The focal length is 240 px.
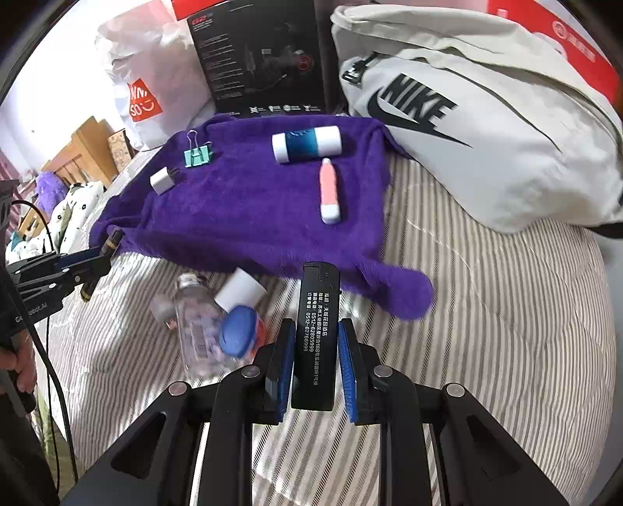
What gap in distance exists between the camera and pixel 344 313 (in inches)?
6.83

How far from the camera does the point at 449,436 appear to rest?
0.156ft

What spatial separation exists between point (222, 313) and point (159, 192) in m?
0.226

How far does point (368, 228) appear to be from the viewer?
165 millimetres

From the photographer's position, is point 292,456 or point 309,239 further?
point 309,239

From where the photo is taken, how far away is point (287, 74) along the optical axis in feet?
0.890

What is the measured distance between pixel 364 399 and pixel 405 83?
0.882 ft

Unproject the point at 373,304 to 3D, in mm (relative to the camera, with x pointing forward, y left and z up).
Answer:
(174, -42, -29)

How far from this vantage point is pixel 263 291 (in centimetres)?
17.4

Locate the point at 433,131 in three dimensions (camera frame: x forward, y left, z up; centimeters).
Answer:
(18.2, -11.1, 12.7)

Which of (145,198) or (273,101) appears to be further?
(273,101)

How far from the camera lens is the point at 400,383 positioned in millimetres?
68

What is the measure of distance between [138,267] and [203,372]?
16.5 cm

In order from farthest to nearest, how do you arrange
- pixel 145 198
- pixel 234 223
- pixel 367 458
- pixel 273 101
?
pixel 273 101 > pixel 145 198 > pixel 234 223 > pixel 367 458

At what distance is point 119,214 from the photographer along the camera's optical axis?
0.236 metres

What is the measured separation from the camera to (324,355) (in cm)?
11.0

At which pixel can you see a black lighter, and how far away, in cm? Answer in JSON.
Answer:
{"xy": [319, 296], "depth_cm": 12.3}

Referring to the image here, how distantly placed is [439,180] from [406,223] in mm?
69
